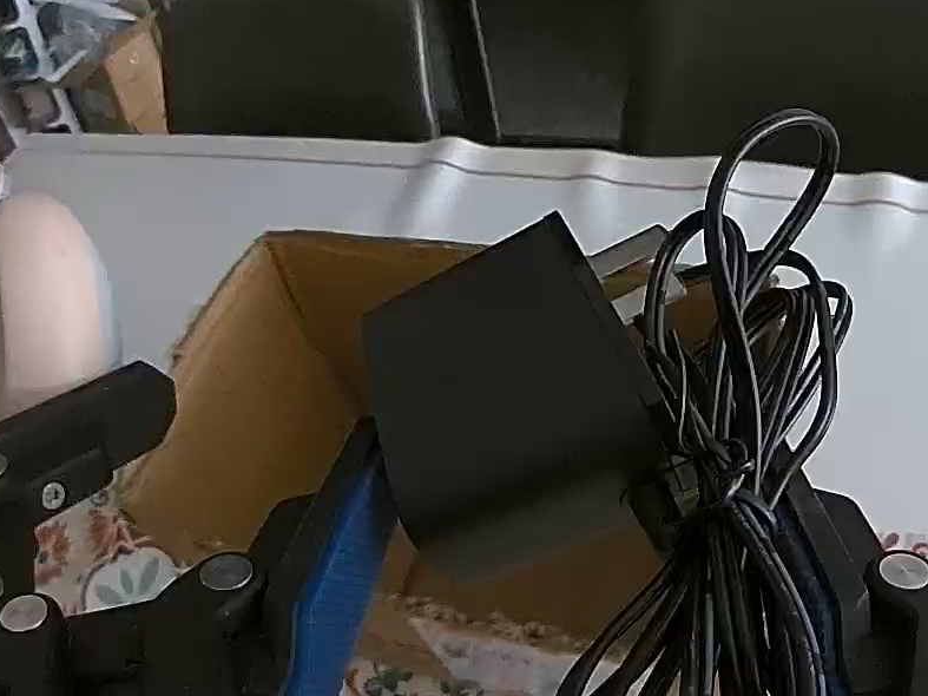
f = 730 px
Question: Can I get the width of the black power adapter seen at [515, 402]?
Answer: 42 millimetres or so.

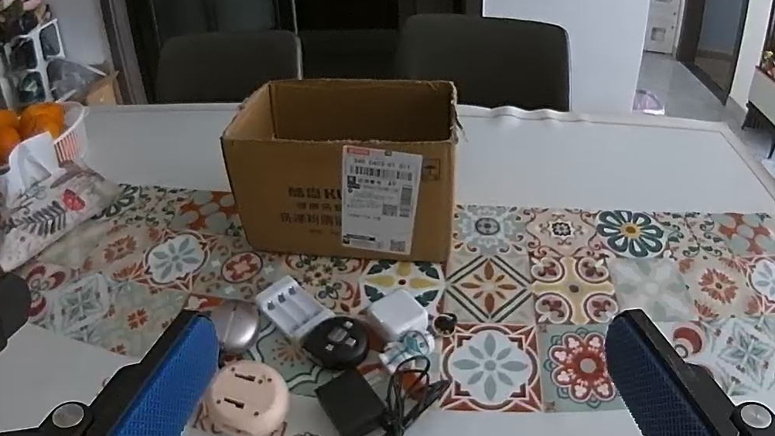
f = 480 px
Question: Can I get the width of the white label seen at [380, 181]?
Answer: 74 millimetres or so.

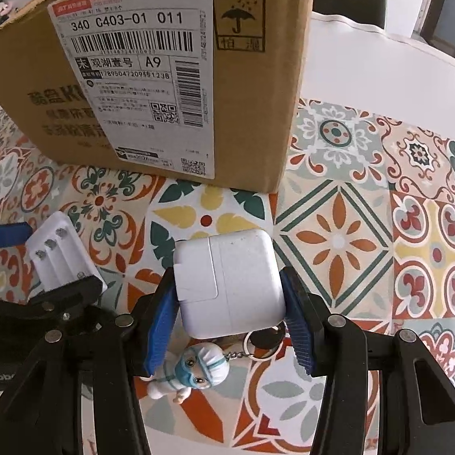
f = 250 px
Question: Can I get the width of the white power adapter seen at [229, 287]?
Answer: 42 millimetres or so.

